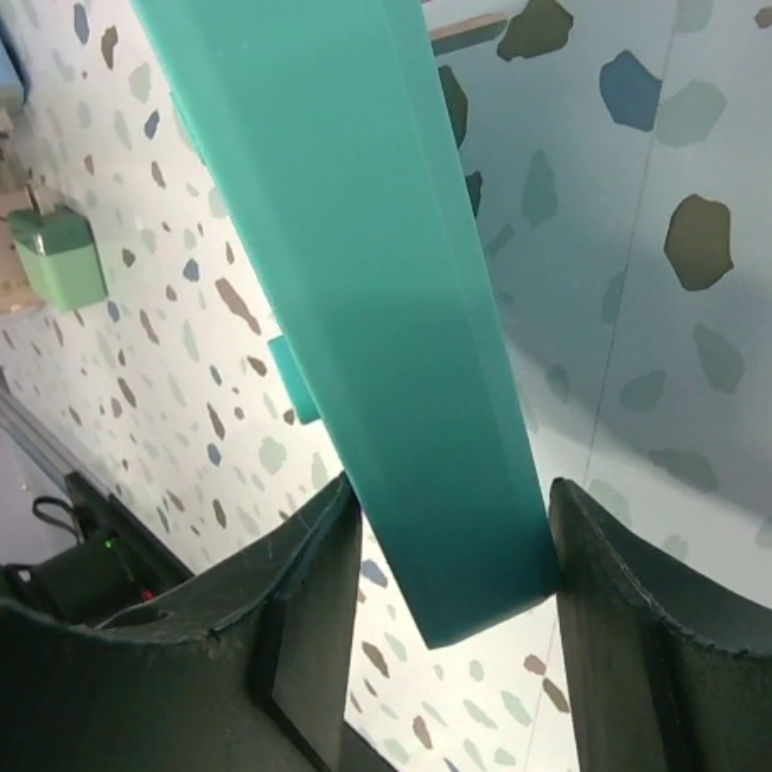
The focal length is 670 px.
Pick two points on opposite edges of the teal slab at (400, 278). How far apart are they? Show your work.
Real size ≈ 3.5 cm
Edges: (282, 326), (479, 247)
Size in pixels = √((479 − 282)² + (326 − 247)²) = 212 px
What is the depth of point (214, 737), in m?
0.06
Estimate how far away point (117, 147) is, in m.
0.28
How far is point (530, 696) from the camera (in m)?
0.24
